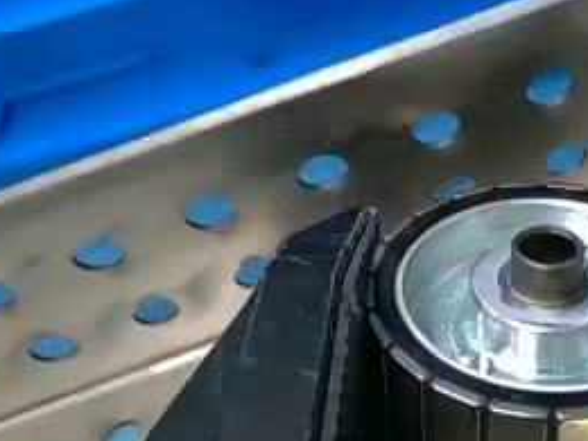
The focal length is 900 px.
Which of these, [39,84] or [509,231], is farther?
[39,84]

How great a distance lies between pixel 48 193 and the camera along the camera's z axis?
0.358 ft

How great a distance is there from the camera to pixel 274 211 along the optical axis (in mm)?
116

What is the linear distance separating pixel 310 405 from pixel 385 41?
0.078 metres

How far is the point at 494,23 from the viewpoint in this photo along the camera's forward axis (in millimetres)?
101

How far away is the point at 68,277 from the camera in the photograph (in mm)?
119

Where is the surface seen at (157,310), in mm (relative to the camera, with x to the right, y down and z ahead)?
(-18, 12, 125)

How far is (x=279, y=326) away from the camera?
7.5 cm

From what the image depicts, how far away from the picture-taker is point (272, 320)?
0.076 meters

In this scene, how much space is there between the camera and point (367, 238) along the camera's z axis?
89mm

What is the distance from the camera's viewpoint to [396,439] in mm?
85

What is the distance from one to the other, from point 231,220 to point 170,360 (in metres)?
0.027

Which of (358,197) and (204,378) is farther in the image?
(358,197)

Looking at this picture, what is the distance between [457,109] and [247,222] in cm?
3.1

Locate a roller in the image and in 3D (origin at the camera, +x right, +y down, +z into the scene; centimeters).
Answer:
(543, 365), at (2.2, 1.3, 7.7)

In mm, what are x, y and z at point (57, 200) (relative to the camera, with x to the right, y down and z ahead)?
(-27, -3, 110)

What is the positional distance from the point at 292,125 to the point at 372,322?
3.3cm

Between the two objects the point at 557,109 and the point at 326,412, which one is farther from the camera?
the point at 557,109
